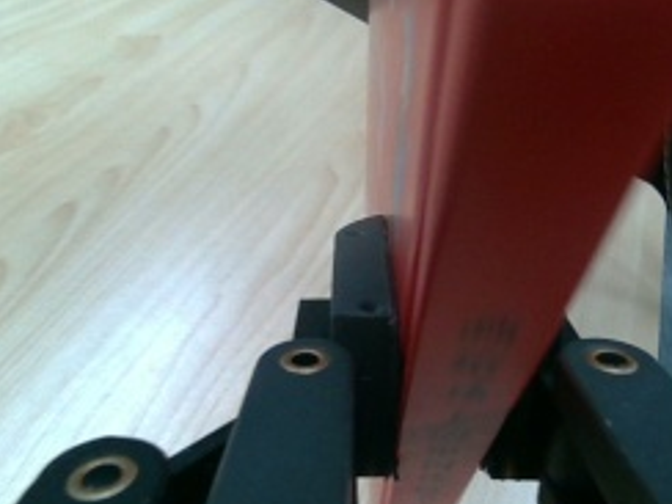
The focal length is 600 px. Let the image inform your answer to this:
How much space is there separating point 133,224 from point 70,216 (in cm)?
3.2

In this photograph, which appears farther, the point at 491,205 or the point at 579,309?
the point at 579,309

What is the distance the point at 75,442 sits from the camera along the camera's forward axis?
0.829 ft

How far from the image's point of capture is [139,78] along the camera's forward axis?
0.407m

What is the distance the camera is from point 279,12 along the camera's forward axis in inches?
20.31

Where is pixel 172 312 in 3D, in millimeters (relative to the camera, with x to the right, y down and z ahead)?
(-82, 31, 305)

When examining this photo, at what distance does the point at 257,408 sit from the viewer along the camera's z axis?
0.065 metres

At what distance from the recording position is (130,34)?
433mm

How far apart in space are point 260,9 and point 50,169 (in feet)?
0.822

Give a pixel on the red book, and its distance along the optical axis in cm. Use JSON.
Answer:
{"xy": [494, 205], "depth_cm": 5.0}

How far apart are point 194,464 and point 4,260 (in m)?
0.268

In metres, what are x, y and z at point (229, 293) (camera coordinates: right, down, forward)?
(-0.056, 0.022, 0.322)

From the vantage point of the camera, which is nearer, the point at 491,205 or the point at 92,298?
the point at 491,205

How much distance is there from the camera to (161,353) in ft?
0.948

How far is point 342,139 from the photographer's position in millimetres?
434

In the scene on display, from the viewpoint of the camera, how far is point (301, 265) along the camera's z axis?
1.143 ft

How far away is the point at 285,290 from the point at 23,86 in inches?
8.09

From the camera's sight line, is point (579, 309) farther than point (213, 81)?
No
